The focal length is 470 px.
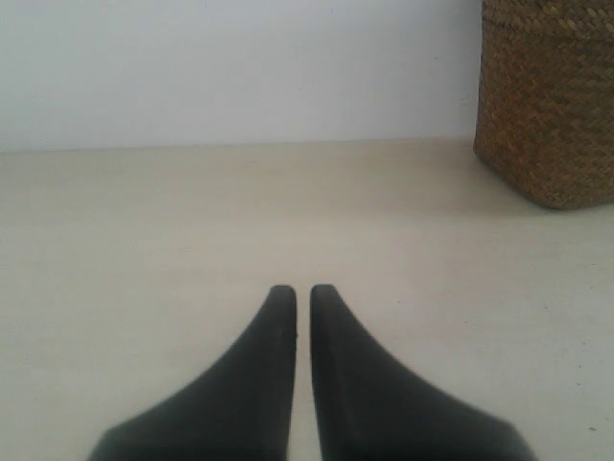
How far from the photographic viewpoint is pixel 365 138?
0.686 meters

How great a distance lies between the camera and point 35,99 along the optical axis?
26.33 inches

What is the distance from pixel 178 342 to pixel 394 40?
0.452 m

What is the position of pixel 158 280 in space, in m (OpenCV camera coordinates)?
(-0.134, 0.065, 0.433)

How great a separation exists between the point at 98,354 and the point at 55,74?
449 mm

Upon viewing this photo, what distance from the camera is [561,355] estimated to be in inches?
13.43

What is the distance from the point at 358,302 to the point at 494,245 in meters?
0.155

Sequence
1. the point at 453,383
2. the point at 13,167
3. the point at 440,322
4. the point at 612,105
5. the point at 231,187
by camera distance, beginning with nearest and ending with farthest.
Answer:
the point at 453,383
the point at 440,322
the point at 612,105
the point at 231,187
the point at 13,167

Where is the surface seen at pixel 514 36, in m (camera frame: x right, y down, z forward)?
(0.196, -0.162, 0.447)

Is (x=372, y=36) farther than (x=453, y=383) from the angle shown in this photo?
Yes

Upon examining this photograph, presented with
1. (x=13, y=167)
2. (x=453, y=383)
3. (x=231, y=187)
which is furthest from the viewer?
(x=13, y=167)

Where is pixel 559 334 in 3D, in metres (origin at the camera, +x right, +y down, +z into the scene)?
(0.191, 0.094, 0.359)

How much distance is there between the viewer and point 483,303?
390 mm

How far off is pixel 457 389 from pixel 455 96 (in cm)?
43.8

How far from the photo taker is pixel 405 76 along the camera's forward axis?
63.3 centimetres

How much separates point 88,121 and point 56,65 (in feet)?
0.271

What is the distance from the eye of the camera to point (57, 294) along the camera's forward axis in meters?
0.423

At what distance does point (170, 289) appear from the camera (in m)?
0.422

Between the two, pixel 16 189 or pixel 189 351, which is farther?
pixel 16 189

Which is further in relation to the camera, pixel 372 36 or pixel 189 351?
pixel 372 36

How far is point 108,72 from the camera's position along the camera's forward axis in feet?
2.110

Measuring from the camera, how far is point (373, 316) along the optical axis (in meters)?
0.382

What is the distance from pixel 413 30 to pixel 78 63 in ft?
1.453
